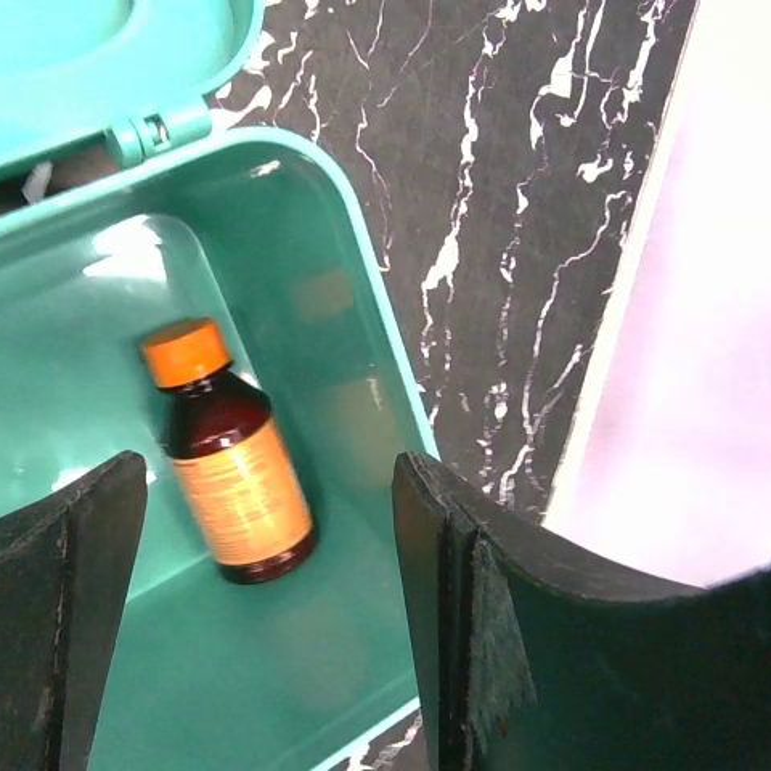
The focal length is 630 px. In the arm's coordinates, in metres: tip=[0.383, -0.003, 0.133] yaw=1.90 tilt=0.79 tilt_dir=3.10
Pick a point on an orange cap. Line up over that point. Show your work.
Orange cap: pixel (185, 352)
Where the gripper would land: (195, 406)
Gap right in the image: about -0.004 m
Gap up in the image: about 0.019 m
Image right, in the arm's axes = (cos(yaw), sin(yaw)) = (cos(1.90), sin(1.90)) = (-0.323, 0.946)
Image up, in the arm's axes = (-sin(yaw), cos(yaw)) = (-0.946, -0.323)
Move = gap right * image right + gap up * image up = -0.004 * (-0.323, 0.946) + 0.019 * (-0.946, -0.323) = (-0.017, -0.010) m
New position = tip + move = (0.383, -0.003) + (-0.017, -0.010) = (0.366, -0.013) m
Length of the move = sqrt((-0.017)^2 + (-0.010)^2) = 0.01972 m
Already lined up (within 0.02 m)? 0.01972 < 0.02, so yes
